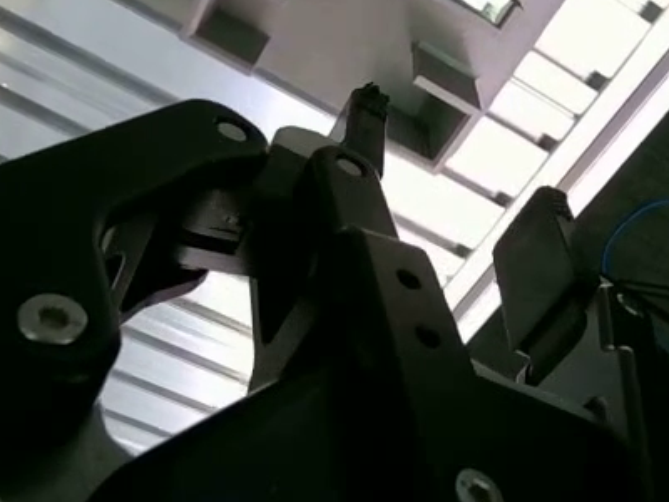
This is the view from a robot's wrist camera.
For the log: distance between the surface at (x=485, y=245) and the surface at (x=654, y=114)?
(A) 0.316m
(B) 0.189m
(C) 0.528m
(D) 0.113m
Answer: D
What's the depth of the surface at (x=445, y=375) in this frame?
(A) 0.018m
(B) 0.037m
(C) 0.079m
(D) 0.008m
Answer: C
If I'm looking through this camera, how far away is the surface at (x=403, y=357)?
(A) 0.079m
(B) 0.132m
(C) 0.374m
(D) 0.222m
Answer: A
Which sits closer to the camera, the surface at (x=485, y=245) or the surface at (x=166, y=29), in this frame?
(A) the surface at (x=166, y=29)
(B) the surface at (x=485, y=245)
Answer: A
